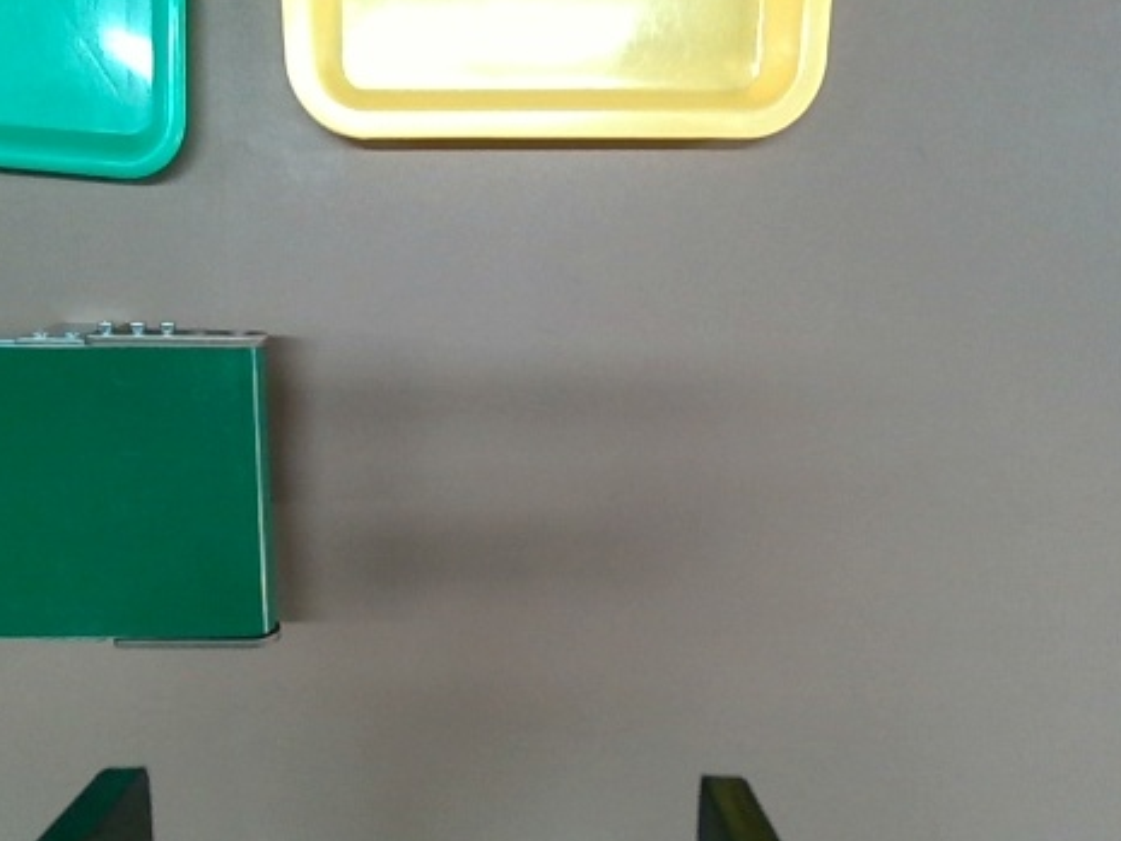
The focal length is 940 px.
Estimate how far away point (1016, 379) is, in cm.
52.9
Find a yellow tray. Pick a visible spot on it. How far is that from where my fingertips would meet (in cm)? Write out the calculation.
Where the fingertips would meet: pixel (434, 798), depth ≈ 16.4 cm
Yellow tray: pixel (459, 8), depth ≈ 46.6 cm
Ahead = object depth − fingertip depth = 46.6 − 16.4 = 30.2 cm
Right of the fingertips ≈ -0.7 cm
Down from the fingertips ≈ -28.6 cm
Total distance = √(ahead² + right² + down²) = √(30.2² + (-0.7)² + (-28.6)²) = 41.6 cm
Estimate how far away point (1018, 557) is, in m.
0.558
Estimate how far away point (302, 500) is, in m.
0.530
